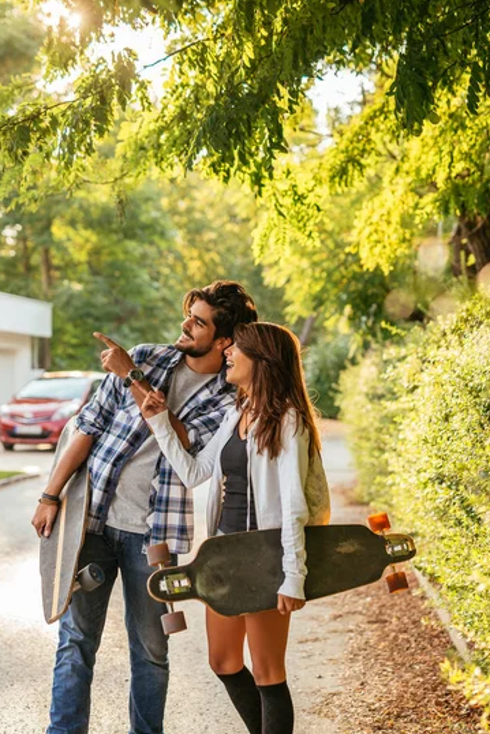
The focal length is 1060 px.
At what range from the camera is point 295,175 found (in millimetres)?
11342

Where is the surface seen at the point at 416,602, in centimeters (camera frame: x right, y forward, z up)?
(133, 823, -182)

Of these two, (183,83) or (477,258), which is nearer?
(183,83)

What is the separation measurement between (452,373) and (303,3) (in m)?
2.12

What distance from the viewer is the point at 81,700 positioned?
407cm

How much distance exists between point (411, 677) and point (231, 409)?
2653 millimetres

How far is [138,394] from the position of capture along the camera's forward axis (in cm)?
407

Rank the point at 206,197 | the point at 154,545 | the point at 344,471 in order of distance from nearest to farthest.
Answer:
the point at 154,545, the point at 344,471, the point at 206,197

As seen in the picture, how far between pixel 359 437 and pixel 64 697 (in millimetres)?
10805

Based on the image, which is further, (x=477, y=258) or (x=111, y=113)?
(x=477, y=258)

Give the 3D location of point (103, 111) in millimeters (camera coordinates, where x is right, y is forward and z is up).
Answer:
(-818, 6125, 1474)

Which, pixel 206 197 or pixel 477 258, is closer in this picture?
pixel 477 258

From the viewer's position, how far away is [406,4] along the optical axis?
542 centimetres

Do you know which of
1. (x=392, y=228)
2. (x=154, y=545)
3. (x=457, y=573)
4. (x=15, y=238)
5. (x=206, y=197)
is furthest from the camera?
(x=206, y=197)

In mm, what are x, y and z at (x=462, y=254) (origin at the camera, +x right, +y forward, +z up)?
(2987, 14667, 1550)

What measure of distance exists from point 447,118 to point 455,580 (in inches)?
240

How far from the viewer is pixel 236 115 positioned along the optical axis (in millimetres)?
5651

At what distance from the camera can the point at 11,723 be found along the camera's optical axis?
16.6ft

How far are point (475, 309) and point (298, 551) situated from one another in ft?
13.3

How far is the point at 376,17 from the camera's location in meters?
5.29

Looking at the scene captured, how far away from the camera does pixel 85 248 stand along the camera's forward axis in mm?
46695

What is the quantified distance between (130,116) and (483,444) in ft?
17.6

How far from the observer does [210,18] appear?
6683 mm
